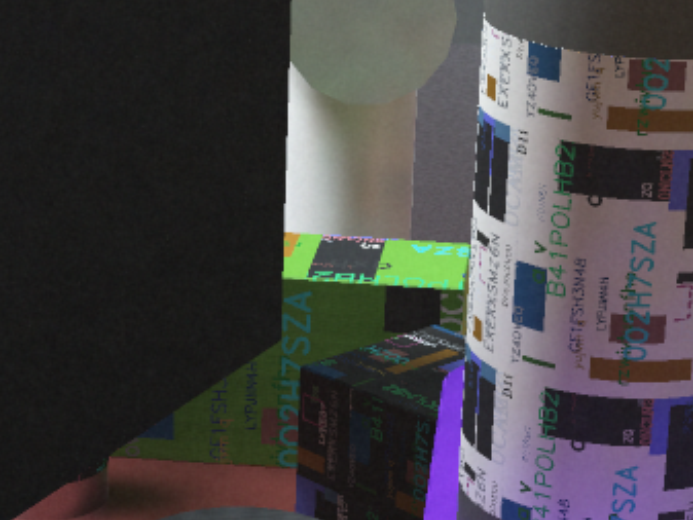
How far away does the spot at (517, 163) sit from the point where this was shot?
approximately 0.458m
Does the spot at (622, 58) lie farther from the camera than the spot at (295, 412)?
no
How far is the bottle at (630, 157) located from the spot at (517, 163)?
approximately 0.025m
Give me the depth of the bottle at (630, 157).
approximately 0.445m
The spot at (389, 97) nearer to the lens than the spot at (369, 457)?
no
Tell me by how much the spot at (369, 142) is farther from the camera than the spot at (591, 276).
approximately 0.569m
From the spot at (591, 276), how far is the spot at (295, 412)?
approximately 0.475m
